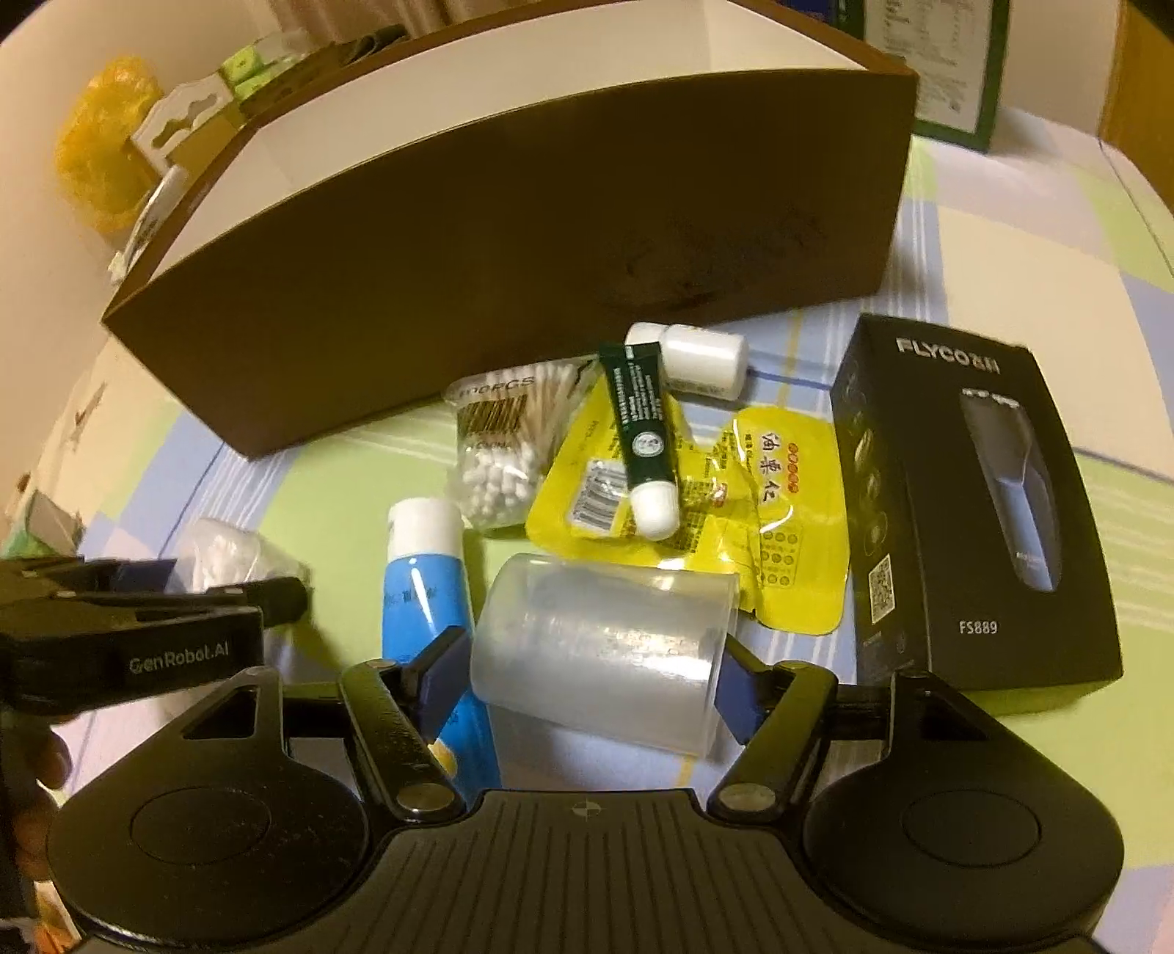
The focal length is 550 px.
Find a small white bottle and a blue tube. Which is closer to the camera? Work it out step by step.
Small white bottle: at (704, 356), depth ≈ 20.0 cm
Blue tube: at (422, 580), depth ≈ 17.0 cm
Compare the depths: 17.0 < 20.0
Closer: blue tube
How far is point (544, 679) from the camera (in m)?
0.132
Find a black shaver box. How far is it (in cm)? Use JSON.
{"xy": [968, 499], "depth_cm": 12.2}
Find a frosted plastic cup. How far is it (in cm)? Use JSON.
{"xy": [602, 638], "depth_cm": 12.9}
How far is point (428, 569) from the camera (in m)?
0.172
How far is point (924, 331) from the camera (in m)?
0.153
